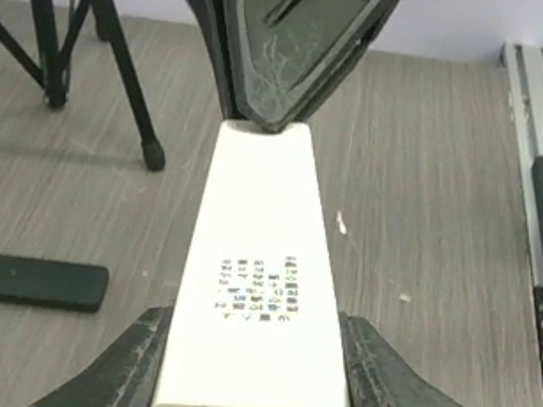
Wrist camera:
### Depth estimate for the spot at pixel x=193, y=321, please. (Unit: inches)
5.0 inches.

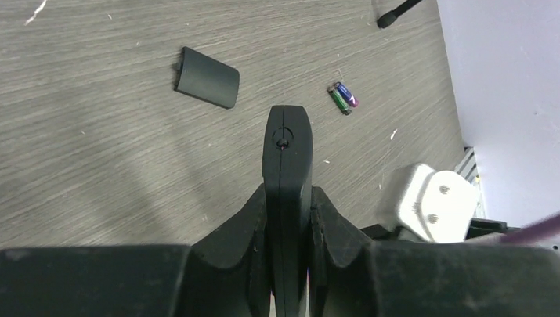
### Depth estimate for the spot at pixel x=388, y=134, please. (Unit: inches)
19.8 inches.

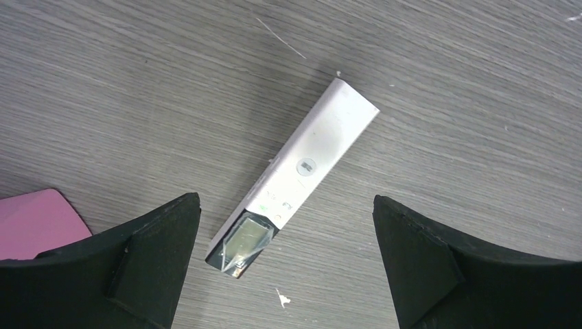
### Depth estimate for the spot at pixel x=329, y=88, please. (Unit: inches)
7.0 inches.

